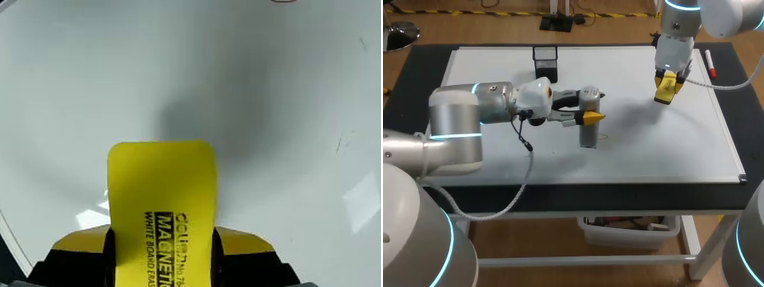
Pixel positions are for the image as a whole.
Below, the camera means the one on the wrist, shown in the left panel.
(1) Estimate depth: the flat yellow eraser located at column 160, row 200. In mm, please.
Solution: 99 mm from the camera.
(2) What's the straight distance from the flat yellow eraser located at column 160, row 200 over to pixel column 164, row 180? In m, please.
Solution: Somewhere around 0.009 m.
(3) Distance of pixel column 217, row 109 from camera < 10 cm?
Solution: no
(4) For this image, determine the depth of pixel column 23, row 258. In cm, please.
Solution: Estimated at 18.2 cm.
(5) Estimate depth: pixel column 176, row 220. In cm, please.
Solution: The camera is 9.9 cm from pixel column 176, row 220.
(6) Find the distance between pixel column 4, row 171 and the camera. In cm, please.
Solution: Looks like 18.0 cm.
